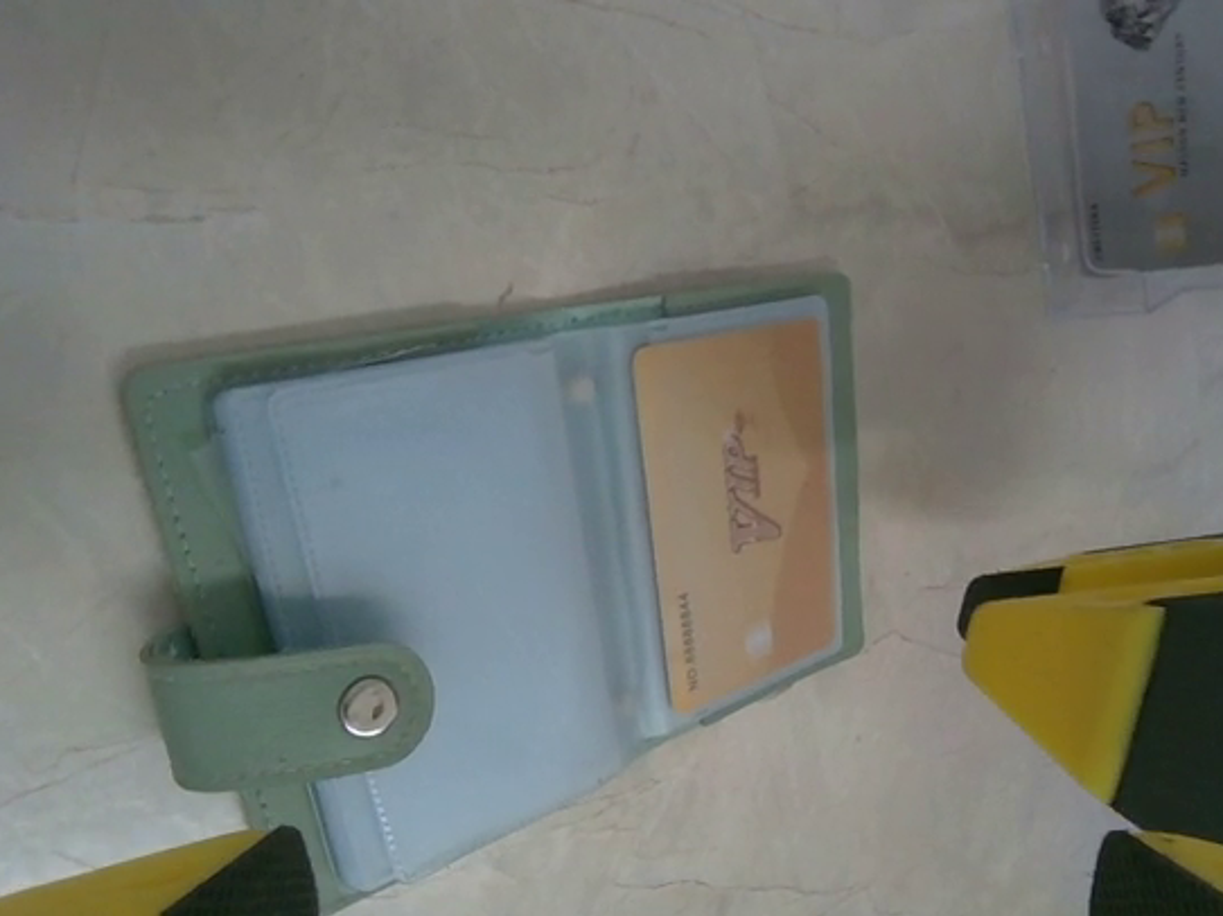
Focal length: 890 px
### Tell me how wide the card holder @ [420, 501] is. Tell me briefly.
The card holder @ [420, 501]: about 99 mm.

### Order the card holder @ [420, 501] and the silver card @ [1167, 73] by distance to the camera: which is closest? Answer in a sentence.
The nearer one is the card holder.

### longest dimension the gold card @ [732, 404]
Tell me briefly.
85 mm.

